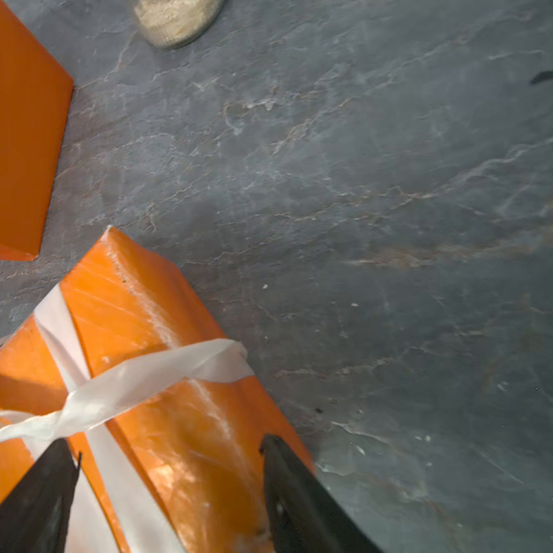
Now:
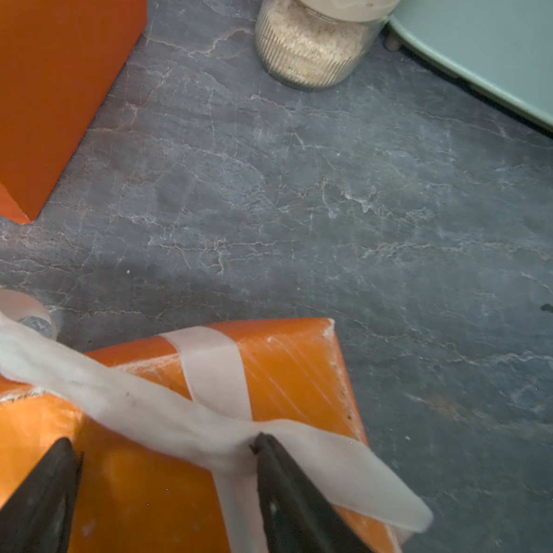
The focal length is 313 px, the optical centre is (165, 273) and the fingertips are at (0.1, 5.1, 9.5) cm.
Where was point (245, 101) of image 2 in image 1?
[149, 84]
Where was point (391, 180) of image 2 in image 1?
[292, 62]
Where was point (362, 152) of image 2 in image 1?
[257, 56]
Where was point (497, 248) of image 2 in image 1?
[443, 50]
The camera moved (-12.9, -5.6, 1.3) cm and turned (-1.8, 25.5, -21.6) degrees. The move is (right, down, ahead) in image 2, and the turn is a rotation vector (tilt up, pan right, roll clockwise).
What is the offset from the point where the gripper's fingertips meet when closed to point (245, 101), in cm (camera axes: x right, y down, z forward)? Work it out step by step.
In image 1: (149, 84)
Lens distortion: small
With the camera's turn undone = (149, 84) rotated by (1.8, -25.5, 21.6) degrees = (83, 36)
Parallax in x = 83 − 245 = -162 px
Pixels from centre = 83 − 165 = -82 px
Depth = (focal length × move right − pixels from centre × move ahead) ÷ parallax = (313 × (-12.9) − (-82) × 1.3) ÷ (-162) = (-4037.7 − (-106.6)) ÷ (-162) = -3931.1 ÷ (-162) = 24.3 cm
Right of the camera ≈ 6.2 cm
Down from the camera ≈ -12.4 cm
From the fingertips = (right, down, depth) − fingertips = (6.2, -12.4, 24.3) − (0.1, 5.1, 9.5) = (6.1, -17.5, 14.8) cm
Between the fingers? no
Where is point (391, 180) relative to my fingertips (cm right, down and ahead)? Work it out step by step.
In image 1: (292, 62)
Lens distortion: small
With the camera's turn undone = (292, 62) rotated by (1.8, -25.5, 21.6) degrees = (213, 105)
Parallax in x = 213 − 391 = -178 px
Pixels from centre = 213 − 165 = 48 px
Depth = (focal length × move right − pixels from centre × move ahead) ÷ parallax = (313 × (-12.9) − 48 × 1.3) ÷ (-178) = (-4037.7 − 62.4) ÷ (-178) = -4100.1 ÷ (-178) = 23.0 cm
Right of the camera ≈ 16.6 cm
Down from the camera ≈ -6.3 cm
From the fingertips = (right, down, depth) − fingertips = (16.6, -6.3, 23.0) − (0.1, 5.1, 9.5) = (16.5, -11.4, 13.5) cm
Between the fingers? no
